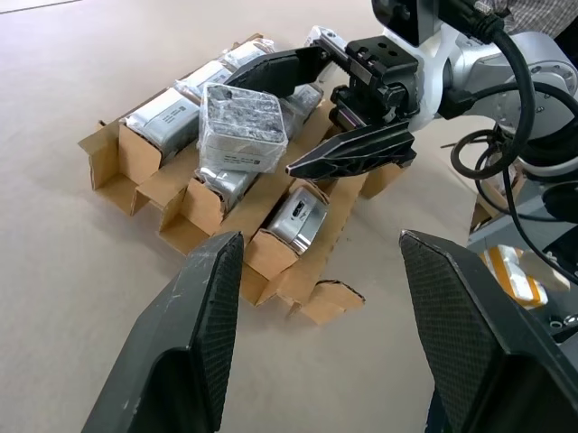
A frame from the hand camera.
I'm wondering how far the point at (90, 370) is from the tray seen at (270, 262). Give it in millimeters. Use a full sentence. The segment joining the tray seen at (270, 262) and the point at (90, 370) has a length of 98 millimeters.
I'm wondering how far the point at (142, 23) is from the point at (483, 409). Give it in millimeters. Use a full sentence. The segment joining the point at (483, 409) and the point at (142, 23) has a length of 331 millimeters.
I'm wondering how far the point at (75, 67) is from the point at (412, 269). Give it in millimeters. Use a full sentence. The segment joining the point at (412, 269) and the point at (75, 67) has a length of 246 millimeters.
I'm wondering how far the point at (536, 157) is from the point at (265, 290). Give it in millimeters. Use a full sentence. The segment joining the point at (265, 290) and the point at (536, 157) has a length of 240 millimeters.
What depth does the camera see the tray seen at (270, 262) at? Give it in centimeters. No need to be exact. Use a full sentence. The distance between the lens and the tray seen at (270, 262) is 20 centimeters.
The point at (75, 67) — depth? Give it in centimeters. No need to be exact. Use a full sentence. The point at (75, 67) has a depth from the camera of 23 centimeters.
